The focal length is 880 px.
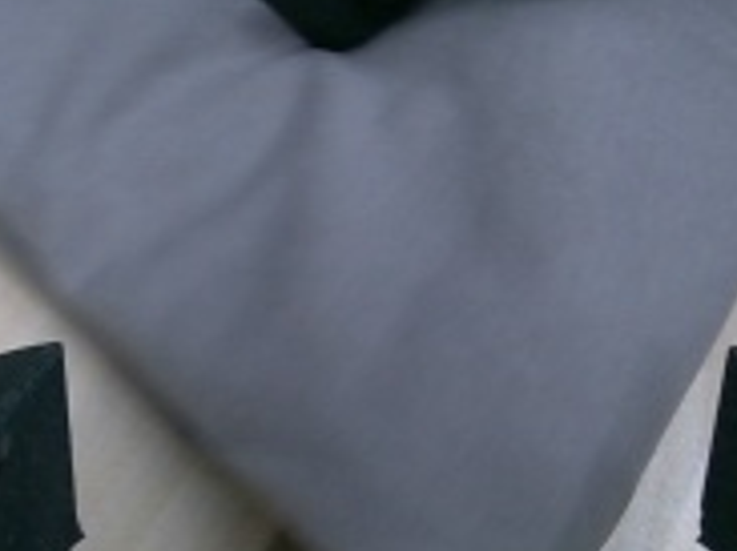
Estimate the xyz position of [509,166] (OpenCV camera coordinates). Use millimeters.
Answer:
(25, -19, 160)

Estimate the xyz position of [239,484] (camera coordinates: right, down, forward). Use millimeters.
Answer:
(-21, 34, 139)

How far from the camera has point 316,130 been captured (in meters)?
0.167

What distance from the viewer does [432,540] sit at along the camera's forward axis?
124 mm

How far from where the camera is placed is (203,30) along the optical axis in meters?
0.188

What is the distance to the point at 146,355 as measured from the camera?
0.145 metres

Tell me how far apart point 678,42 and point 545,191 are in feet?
0.178

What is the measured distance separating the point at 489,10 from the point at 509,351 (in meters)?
0.082

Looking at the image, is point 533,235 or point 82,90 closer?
point 533,235

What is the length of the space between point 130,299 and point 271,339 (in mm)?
27

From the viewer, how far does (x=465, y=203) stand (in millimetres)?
157

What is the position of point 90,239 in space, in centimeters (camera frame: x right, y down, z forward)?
(-5.0, -0.6, 15.6)

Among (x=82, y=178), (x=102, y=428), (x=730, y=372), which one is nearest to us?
(x=730, y=372)

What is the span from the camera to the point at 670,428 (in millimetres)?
152

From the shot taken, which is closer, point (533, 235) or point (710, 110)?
point (533, 235)

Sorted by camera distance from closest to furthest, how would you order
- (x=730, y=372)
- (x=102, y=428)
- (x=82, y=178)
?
(x=730, y=372), (x=102, y=428), (x=82, y=178)

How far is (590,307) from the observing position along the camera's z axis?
0.476ft

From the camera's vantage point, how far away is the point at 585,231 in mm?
153

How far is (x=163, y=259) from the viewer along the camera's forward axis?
15.3 centimetres

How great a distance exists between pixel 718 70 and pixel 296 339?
106mm

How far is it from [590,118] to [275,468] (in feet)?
0.288

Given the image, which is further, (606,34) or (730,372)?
(606,34)
